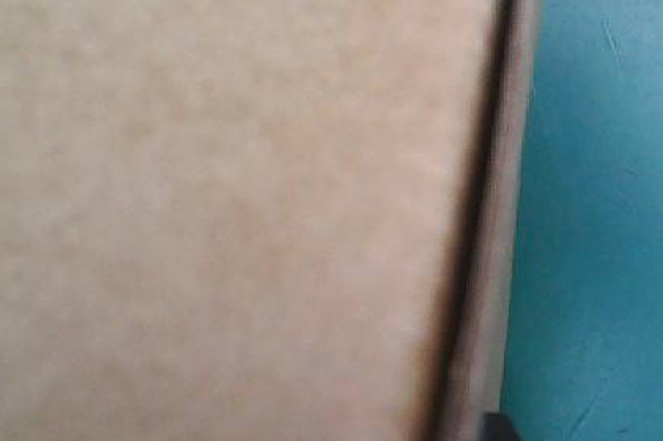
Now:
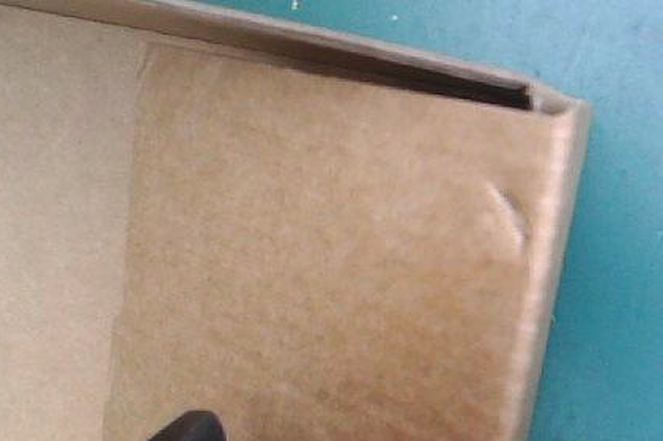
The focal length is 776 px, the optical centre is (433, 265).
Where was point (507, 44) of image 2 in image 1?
out of view
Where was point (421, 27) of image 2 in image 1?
out of view
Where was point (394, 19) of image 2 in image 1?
out of view
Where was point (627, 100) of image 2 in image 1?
out of view
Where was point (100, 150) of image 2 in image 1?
out of view
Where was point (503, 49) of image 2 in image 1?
out of view
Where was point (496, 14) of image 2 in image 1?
out of view
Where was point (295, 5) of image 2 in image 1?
out of view
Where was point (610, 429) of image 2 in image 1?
out of view
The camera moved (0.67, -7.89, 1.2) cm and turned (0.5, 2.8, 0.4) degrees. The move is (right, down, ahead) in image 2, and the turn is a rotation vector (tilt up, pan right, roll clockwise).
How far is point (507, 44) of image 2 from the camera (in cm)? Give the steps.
In image 1: out of view, so can't triangulate
Depth ≈ 20.6 cm
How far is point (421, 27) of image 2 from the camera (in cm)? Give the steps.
In image 1: out of view, so can't triangulate
Depth ≈ 20.9 cm
